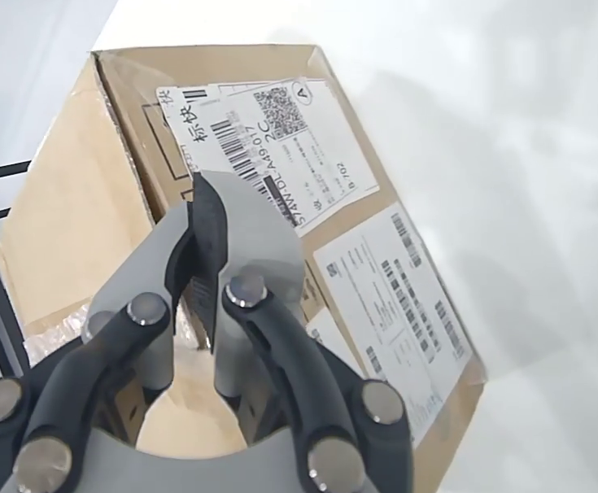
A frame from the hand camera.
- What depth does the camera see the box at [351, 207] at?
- Approx. 22.3 cm
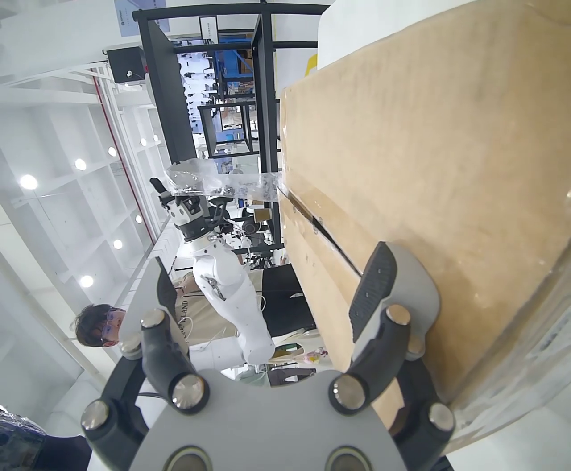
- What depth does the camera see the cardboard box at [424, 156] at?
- Approx. 8.6 cm
